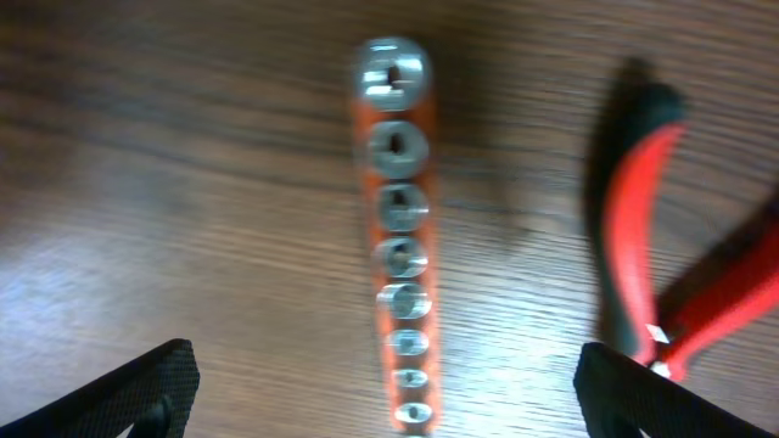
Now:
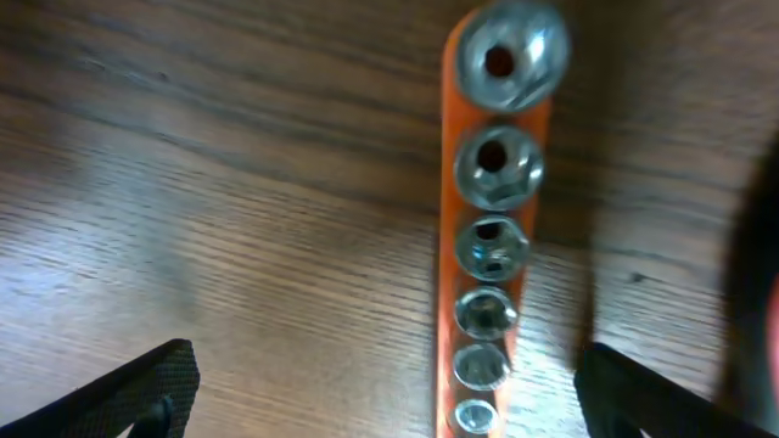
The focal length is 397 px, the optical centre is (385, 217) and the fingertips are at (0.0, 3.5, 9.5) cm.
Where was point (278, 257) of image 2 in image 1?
[249, 240]
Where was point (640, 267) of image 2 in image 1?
[525, 222]
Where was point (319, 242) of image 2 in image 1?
[280, 225]
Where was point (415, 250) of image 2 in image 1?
[354, 224]
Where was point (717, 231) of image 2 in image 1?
[573, 190]
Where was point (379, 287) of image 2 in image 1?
[330, 258]
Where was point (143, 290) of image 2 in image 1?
[142, 279]
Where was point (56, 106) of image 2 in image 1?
[67, 135]
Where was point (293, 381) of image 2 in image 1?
[270, 347]
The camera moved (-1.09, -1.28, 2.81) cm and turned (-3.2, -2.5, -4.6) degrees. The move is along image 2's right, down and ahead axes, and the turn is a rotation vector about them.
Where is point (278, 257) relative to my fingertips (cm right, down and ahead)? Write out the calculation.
Match in image 1: (249, 240)
Lens distortion: small
Without the rotation = (249, 240) rotated by (3.2, 2.5, 4.6) degrees = (268, 208)
Disparity in y = 208 - 257 = -49 px
Pixels from centre = 208 - 217 = -9 px
Depth = (focal length * move down - pixels from centre * move ahead) / disparity = (397 * (-1.28) - (-9) * 2.81) / (-49) = (-508.16 - (-25.29)) / (-49) = -482.87 / (-49) = 9.9 cm
Right of the camera = (x - centre x) * depth / focal length = (278 - 385) * 9.9 / 397 = -2.7 cm
Down from the camera = (y - centre y) * depth / focal length = (257 - 217) * 9.9 / 397 = 1.0 cm
From the fingertips = (right, down, depth) - fingertips = (-2.7, 1.0, 9.9) - (0.0, 3.5, 9.5) = (-2.7, -2.5, 0.4) cm
Between the fingers? no
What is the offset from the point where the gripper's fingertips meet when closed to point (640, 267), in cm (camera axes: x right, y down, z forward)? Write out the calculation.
Match in image 1: (525, 222)
Lens distortion: small
Without the rotation = (525, 222) rotated by (3.2, 2.5, 4.6) degrees = (545, 212)
Disparity in x = 545 - 640 = -95 px
Pixels from centre = 545 - 385 = 160 px
Depth = (focal length * move right - pixels from centre * move ahead) / disparity = (397 * (-1.09) - 160 * 2.81) / (-95) = (-432.73 - 449.6) / (-95) = -882.33 / (-95) = 9.3 cm
Right of the camera = (x - centre x) * depth / focal length = (640 - 385) * 9.3 / 397 = 6.0 cm
Down from the camera = (y - centre y) * depth / focal length = (267 - 217) * 9.3 / 397 = 1.2 cm
From the fingertips = (right, down, depth) - fingertips = (6.0, 1.2, 9.3) - (0.0, 3.5, 9.5) = (6.0, -2.3, -0.2) cm
Between the fingers? no
